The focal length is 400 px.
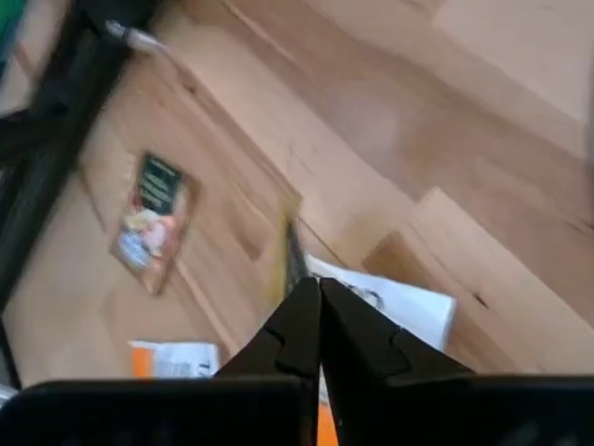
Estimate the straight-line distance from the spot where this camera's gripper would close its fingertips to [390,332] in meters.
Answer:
0.04

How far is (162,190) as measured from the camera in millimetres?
238

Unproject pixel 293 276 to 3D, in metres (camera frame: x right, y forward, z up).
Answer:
(-0.002, 0.185, -0.025)

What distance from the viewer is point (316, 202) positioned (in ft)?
0.60

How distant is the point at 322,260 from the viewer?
0.18 meters

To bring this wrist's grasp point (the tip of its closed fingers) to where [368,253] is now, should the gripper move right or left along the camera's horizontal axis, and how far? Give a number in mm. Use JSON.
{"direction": "right", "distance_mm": 21}

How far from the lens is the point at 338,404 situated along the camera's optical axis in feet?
0.27

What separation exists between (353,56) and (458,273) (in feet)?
0.33

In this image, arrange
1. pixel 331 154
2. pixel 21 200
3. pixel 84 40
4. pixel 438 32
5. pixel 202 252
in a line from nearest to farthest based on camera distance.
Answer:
pixel 438 32 < pixel 331 154 < pixel 202 252 < pixel 84 40 < pixel 21 200

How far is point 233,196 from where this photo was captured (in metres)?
0.21

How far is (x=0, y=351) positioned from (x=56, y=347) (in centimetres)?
11.5

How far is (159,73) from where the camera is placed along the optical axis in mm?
253

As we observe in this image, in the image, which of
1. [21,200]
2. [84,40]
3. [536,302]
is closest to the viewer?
[536,302]

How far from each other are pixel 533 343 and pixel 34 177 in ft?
1.13

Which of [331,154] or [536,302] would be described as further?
[331,154]

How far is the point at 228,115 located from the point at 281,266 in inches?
3.43

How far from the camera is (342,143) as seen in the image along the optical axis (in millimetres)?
176

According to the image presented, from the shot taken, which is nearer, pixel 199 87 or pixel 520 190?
pixel 520 190

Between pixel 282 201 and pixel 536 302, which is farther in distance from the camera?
pixel 282 201

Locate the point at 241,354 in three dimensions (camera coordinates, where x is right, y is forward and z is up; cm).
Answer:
(-0.9, 6.5, -2.1)

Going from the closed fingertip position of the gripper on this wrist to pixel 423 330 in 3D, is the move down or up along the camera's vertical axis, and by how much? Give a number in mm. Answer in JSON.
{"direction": "down", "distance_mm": 20}

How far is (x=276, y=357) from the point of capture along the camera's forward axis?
6.4cm

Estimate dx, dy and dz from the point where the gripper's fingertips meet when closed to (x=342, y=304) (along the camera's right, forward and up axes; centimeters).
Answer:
(0.2, -2.2, 0.2)

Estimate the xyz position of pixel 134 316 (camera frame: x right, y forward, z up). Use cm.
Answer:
(-10.5, 25.5, -6.0)

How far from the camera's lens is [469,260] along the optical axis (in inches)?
5.70

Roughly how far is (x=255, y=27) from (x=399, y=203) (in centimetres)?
12.1
